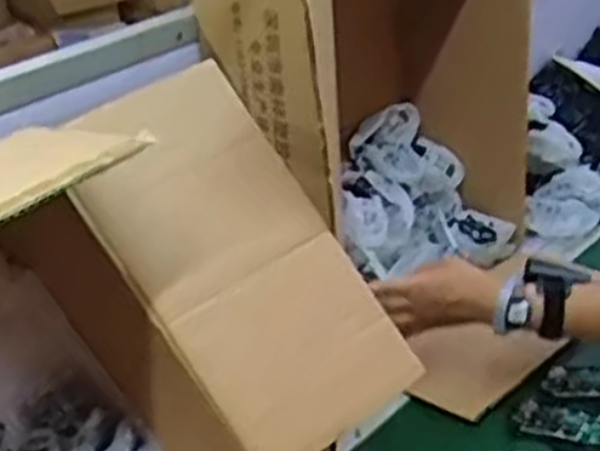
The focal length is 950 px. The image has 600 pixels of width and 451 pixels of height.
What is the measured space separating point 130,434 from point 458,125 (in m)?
0.726

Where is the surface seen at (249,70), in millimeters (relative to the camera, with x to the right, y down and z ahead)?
(-55, -167, 1032)

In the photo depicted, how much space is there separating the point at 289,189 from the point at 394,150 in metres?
0.498

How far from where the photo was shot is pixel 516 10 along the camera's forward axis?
3.909 ft

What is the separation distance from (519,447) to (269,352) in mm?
329

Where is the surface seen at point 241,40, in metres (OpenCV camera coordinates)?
(-0.062, -0.198, 1.025)

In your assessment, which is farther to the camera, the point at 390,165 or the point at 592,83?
the point at 592,83

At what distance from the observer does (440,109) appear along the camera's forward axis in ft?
4.466

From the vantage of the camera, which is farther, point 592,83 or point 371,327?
point 592,83

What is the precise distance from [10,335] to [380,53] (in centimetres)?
66.3

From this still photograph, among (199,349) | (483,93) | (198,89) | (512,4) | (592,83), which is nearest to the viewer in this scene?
(199,349)

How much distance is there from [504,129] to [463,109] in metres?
0.064

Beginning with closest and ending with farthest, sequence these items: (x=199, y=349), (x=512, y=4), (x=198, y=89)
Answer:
(x=199, y=349) < (x=198, y=89) < (x=512, y=4)

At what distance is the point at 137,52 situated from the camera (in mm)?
1053

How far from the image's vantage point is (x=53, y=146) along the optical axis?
0.719 meters

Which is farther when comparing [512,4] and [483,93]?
[483,93]

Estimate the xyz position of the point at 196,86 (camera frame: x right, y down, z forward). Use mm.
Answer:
(-89, -120, 827)

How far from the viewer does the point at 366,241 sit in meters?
1.181

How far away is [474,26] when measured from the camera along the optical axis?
1.237 meters

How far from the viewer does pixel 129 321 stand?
0.789m

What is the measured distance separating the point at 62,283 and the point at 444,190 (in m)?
0.610

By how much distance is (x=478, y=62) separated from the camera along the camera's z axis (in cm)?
128.1

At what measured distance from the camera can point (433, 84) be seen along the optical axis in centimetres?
134.3
